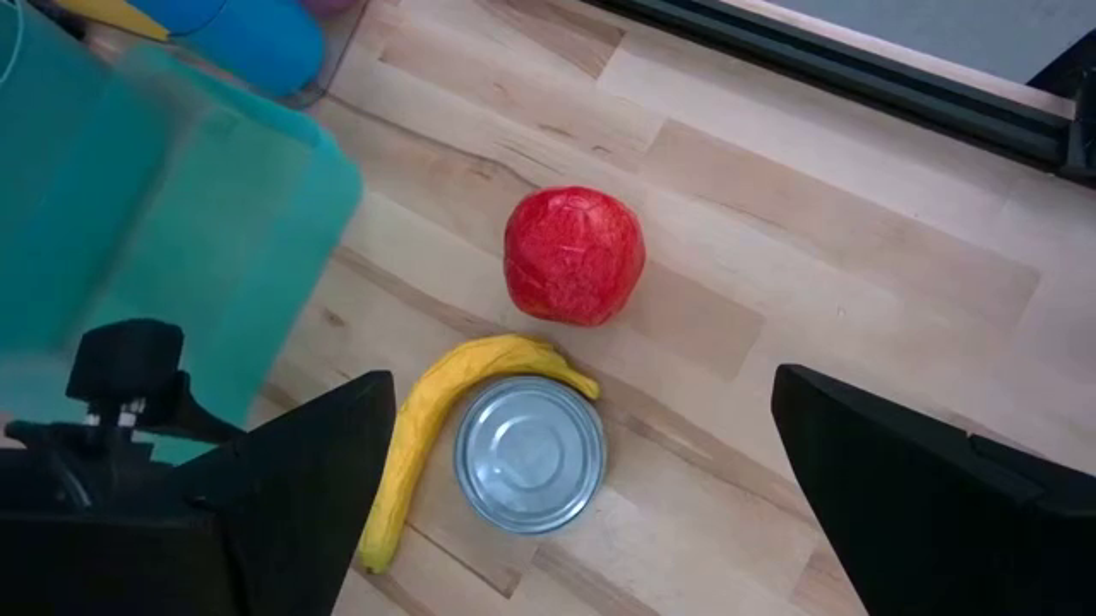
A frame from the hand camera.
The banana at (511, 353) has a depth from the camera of 12.7 in.
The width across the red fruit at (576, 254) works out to 2.9 in.
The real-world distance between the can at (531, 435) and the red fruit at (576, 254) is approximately 4.2 in.
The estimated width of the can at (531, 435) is 3.3 in.
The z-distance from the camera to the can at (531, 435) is 12.3 in.
